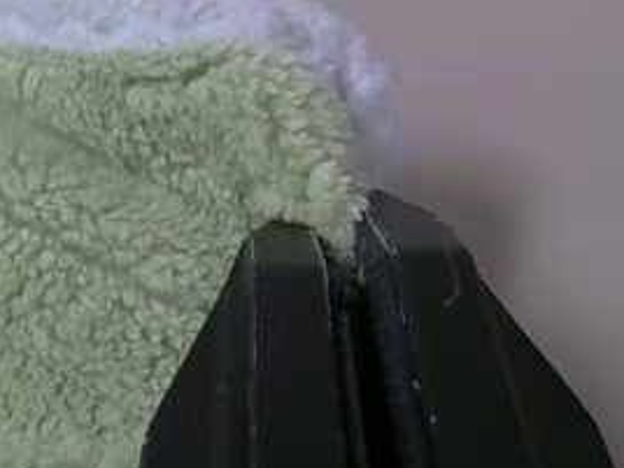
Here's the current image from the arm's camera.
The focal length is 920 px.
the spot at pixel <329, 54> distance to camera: 9.7 centimeters
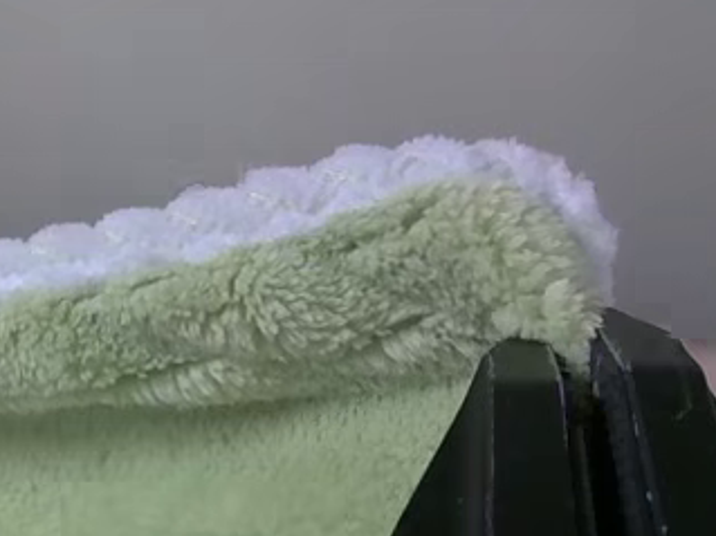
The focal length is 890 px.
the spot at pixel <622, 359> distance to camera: 7.6 centimeters
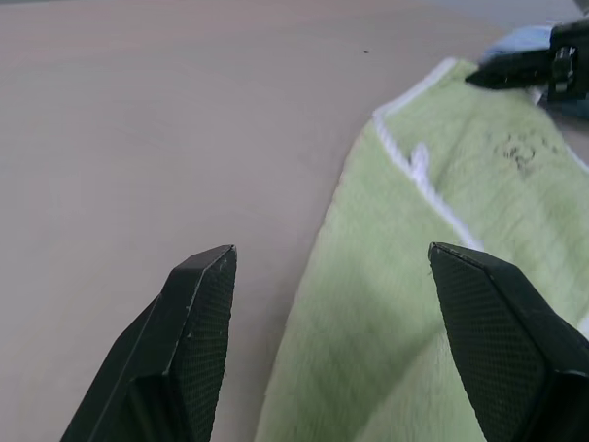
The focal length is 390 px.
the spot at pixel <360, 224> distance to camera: 23.6 centimeters
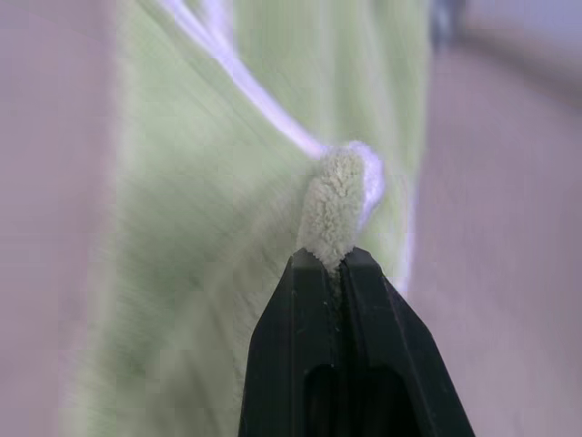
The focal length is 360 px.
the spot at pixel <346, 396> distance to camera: 6.5 centimeters
